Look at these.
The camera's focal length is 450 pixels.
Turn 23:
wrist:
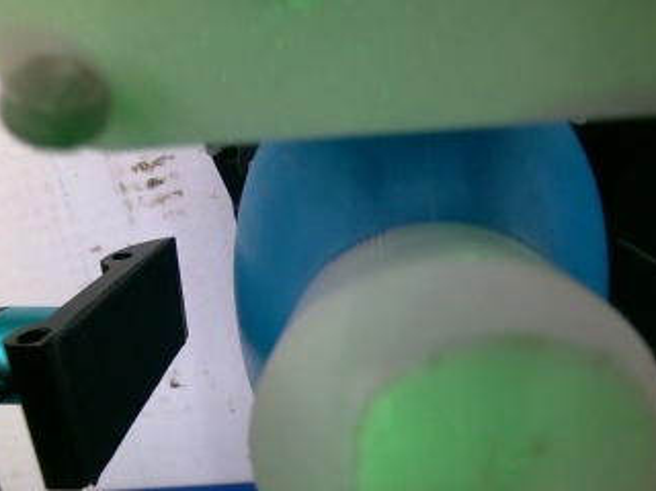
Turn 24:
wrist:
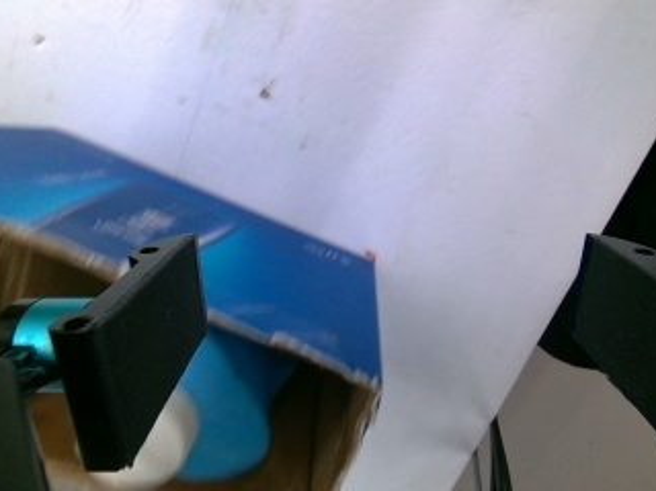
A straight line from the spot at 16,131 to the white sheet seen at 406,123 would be 23.9 centimeters long.
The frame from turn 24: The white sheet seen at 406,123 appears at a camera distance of 29.8 centimeters.
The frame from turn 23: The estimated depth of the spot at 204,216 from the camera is 27.5 centimeters.
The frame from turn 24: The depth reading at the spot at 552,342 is 44.2 centimeters.
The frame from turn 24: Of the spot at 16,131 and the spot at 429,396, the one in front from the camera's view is the spot at 16,131.
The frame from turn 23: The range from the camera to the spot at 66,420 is 6.6 centimeters.
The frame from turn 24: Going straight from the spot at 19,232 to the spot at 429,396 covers 29.1 centimeters.
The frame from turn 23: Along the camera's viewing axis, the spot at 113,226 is 28.4 centimeters out.
